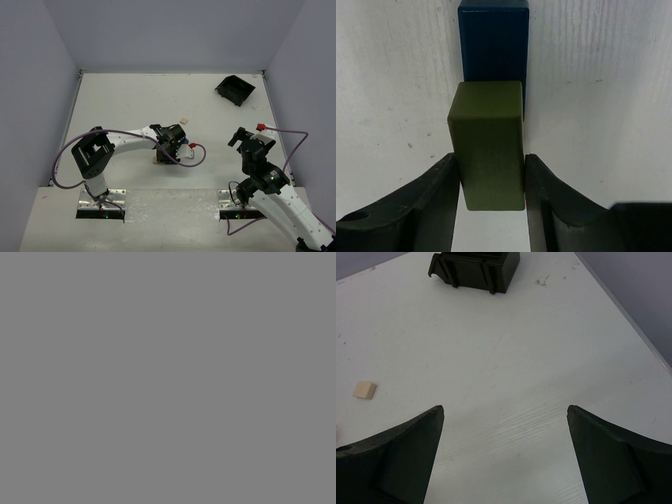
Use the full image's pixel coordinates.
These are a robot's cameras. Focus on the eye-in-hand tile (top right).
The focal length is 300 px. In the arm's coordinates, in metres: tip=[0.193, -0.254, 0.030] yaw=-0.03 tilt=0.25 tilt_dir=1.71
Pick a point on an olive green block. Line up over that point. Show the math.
Olive green block: at (485, 140)
Spot straight below the gripper: (489, 174)
Error right in the picture: about 0.000 m
Error up in the picture: about 0.028 m
Picture right, in the arm's axes = (cos(yaw), sin(yaw)) = (cos(-0.03), sin(-0.03)) = (1.000, -0.030)
Picture up, in the arm's axes = (-sin(yaw), cos(yaw)) = (0.030, 1.000)
Move = error right * picture right + error up * picture up = 0.000 * (1.000, -0.030) + 0.028 * (0.030, 1.000) = (0.001, 0.028) m
New position = tip + move = (0.193, -0.254) + (0.001, 0.028) = (0.194, -0.226) m
Distance to move = sqrt(0.001^2 + 0.028^2) = 0.028 m
Lined up before moving (within 0.02 m)? 0.028 >= 0.02, so no
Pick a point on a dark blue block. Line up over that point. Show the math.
Dark blue block: at (494, 37)
Spot straight below the gripper: (489, 174)
Error right in the picture: about 0.002 m
Error up in the picture: about 0.062 m
Picture right, in the arm's axes = (cos(yaw), sin(yaw)) = (cos(-0.03), sin(-0.03)) = (1.000, -0.030)
Picture up, in the arm's axes = (-sin(yaw), cos(yaw)) = (0.030, 1.000)
Move = error right * picture right + error up * picture up = 0.002 * (1.000, -0.030) + 0.062 * (0.030, 1.000) = (0.004, 0.062) m
New position = tip + move = (0.193, -0.254) + (0.004, 0.062) = (0.197, -0.192) m
Distance to move = sqrt(0.004^2 + 0.062^2) = 0.062 m
Lined up before moving (within 0.02 m)? 0.062 >= 0.02, so no
